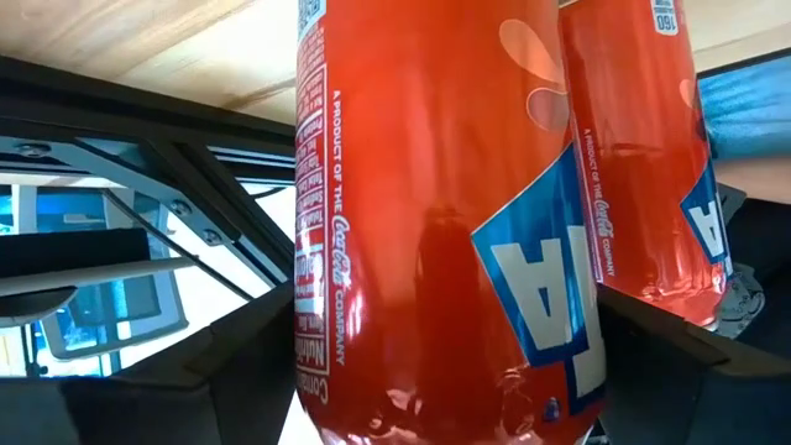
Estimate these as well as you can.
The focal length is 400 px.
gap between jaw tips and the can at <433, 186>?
Distance is 1.9 inches.

